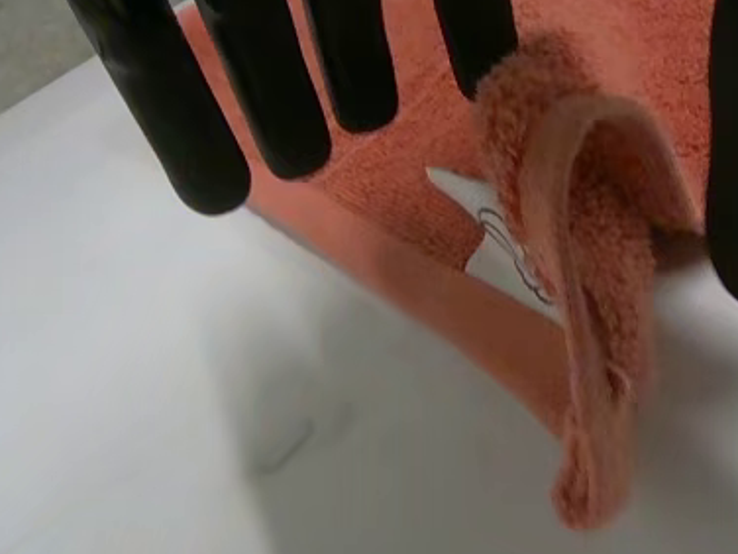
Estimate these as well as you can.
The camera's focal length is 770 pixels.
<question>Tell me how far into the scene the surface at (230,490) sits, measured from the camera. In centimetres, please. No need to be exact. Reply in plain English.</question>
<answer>Looking through the camera, the surface at (230,490) is about 21 cm away.</answer>
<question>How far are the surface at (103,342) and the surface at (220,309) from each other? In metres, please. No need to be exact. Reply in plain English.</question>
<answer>A string stretched from the surface at (103,342) to the surface at (220,309) would measure 0.05 m.</answer>
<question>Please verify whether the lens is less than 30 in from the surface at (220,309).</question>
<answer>Yes</answer>
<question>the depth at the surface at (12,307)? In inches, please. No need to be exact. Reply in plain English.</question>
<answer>From where the picture was taken, the surface at (12,307) is about 13 in away.</answer>
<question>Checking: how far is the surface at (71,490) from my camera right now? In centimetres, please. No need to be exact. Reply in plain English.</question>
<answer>Relative to the camera, the surface at (71,490) sits at a depth of 24 cm.</answer>
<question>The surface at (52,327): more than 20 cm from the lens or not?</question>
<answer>Yes</answer>
